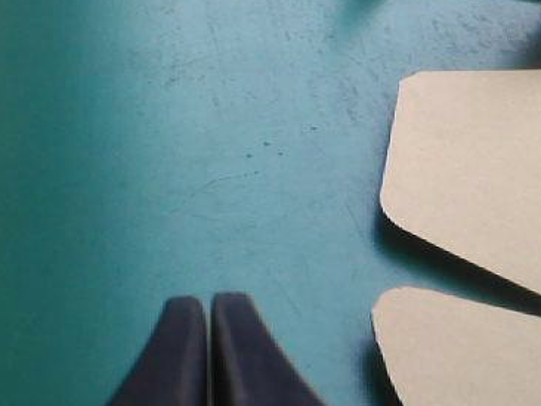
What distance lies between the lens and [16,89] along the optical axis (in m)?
0.423

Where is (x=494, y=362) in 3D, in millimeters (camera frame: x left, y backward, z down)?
(-89, -310, 64)

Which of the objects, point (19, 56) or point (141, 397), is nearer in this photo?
point (141, 397)

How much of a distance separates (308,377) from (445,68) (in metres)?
0.238

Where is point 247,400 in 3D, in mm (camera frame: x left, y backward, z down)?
(3, -86, 23)

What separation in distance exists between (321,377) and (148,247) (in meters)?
0.100

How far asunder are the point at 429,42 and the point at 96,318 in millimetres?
287

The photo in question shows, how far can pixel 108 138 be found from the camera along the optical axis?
1.300ft

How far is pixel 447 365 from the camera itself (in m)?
0.308

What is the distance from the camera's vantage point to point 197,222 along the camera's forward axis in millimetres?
356

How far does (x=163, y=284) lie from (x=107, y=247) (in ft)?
0.116

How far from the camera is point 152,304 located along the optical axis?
0.320 meters

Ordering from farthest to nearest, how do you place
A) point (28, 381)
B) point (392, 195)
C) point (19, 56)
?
point (19, 56)
point (392, 195)
point (28, 381)

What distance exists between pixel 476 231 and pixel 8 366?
0.221 metres

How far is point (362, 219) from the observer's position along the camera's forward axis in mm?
364

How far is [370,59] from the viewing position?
461mm

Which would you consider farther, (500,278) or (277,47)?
(277,47)

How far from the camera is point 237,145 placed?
39.8 cm

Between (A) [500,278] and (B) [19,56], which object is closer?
(A) [500,278]

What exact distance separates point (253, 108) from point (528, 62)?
17.6cm

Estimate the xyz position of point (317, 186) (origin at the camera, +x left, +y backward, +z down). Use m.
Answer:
(-0.024, -0.378, -0.008)

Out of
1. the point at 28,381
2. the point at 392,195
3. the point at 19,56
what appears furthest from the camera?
the point at 19,56

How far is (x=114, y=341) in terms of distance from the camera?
30.6 centimetres
